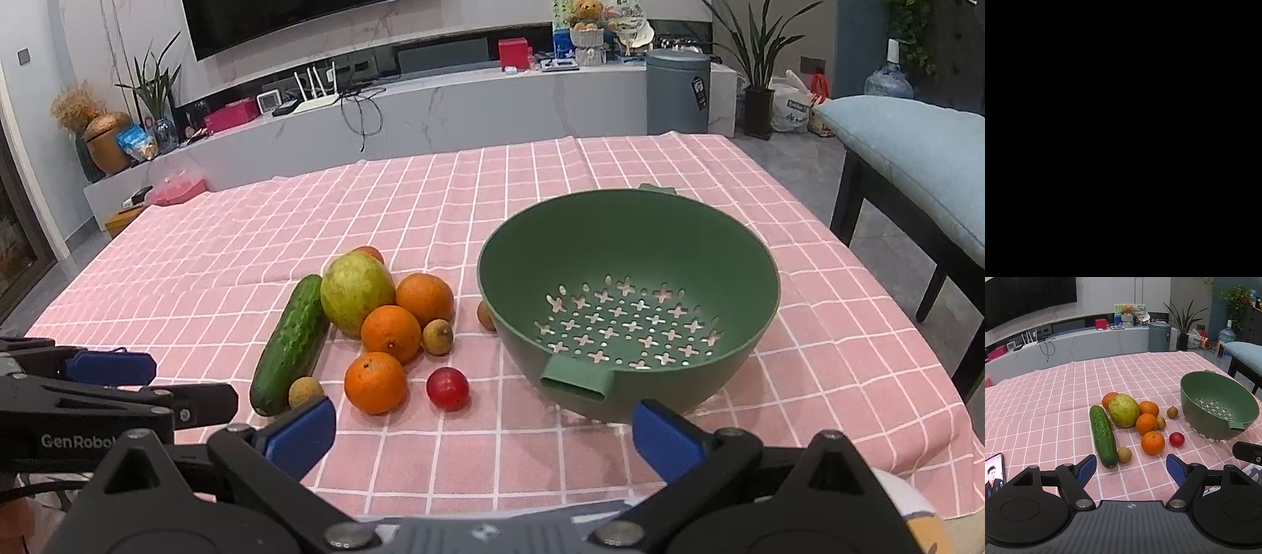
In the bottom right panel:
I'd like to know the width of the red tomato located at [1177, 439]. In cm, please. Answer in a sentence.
I'd say 3.1 cm.
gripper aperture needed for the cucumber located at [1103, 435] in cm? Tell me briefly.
Probably around 3.8 cm.
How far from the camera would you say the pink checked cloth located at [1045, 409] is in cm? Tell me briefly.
Approximately 40.1 cm.
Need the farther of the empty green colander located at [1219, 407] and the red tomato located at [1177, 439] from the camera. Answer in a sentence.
The farther one is the empty green colander.
